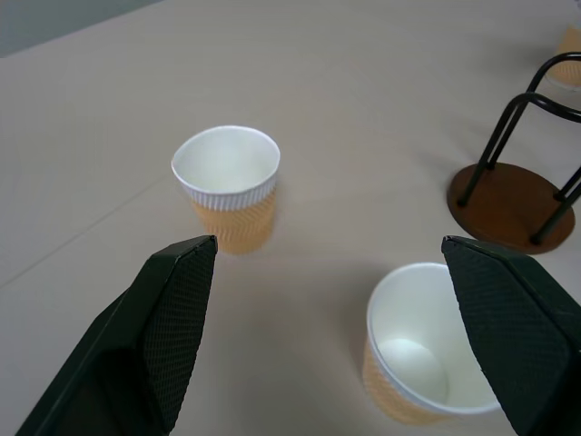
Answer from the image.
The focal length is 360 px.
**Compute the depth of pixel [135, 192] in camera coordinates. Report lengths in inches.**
Roughly 12.8 inches.

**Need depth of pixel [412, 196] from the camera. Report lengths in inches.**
About 12.6 inches from the camera.

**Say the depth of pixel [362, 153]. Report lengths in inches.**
Approximately 14.2 inches.

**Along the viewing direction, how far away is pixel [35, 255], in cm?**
The camera is 28.2 centimeters from pixel [35, 255].

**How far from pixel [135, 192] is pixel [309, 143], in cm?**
Roughly 17.6 centimeters in a straight line.

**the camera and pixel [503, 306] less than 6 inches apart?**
Yes

